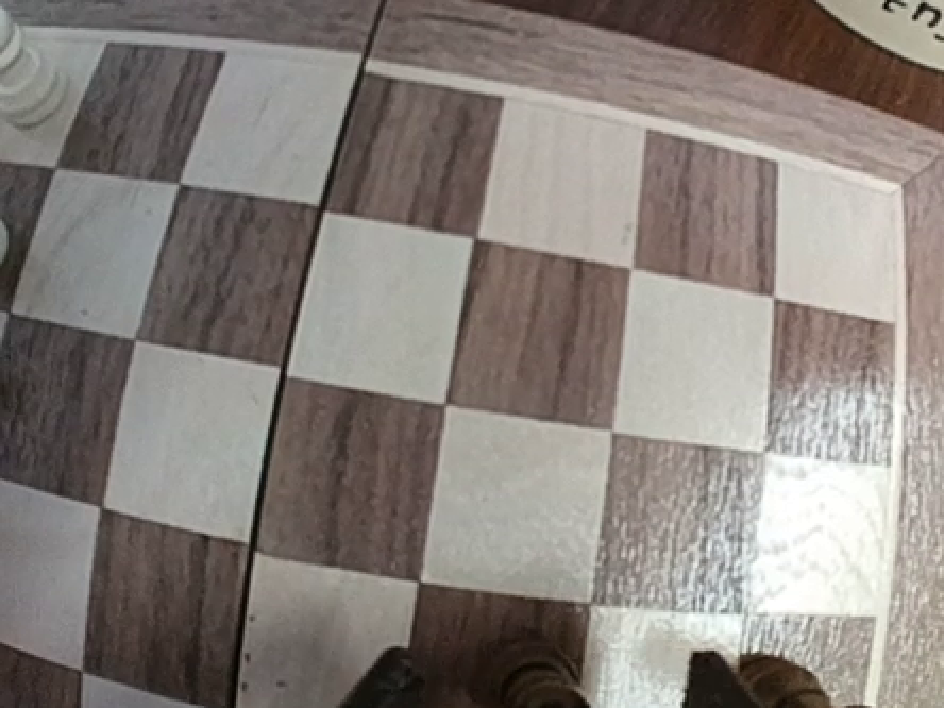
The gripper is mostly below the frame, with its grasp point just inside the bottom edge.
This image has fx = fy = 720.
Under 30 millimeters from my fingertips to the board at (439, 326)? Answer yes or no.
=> No.
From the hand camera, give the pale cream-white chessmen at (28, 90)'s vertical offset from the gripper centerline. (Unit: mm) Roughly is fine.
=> 81 up
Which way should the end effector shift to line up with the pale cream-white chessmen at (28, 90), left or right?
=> left
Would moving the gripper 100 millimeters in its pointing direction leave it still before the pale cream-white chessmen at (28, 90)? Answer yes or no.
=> No.
